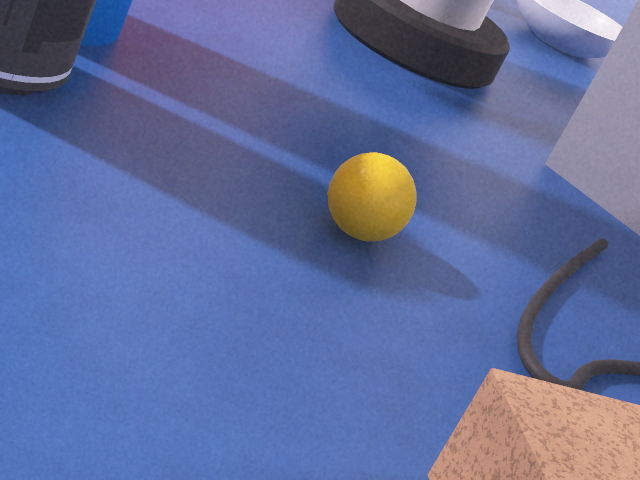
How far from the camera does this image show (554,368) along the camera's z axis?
565 mm

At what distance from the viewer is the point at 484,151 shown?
0.79 m

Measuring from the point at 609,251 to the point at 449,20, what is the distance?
0.24 m

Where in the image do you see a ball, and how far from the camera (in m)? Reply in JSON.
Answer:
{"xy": [372, 197], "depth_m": 0.568}

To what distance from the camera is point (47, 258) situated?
46.5 centimetres

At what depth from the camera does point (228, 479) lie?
39.8 centimetres

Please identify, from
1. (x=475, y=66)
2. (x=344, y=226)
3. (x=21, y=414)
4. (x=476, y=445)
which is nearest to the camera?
(x=21, y=414)

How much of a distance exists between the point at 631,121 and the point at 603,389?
259 millimetres

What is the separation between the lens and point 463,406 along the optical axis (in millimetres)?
501

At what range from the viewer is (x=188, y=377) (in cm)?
43.7

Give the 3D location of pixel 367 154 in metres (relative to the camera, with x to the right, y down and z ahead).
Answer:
(0.023, -0.041, 0.582)

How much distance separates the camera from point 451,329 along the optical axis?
555 millimetres

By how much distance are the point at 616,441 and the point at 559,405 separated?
0.02 metres

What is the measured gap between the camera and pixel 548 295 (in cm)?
61.9

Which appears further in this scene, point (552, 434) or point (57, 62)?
point (57, 62)

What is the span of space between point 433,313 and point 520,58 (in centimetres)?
52.1

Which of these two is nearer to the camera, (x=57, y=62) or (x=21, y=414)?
(x=21, y=414)

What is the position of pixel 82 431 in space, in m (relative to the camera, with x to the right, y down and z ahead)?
(-0.075, 0.061, 0.388)
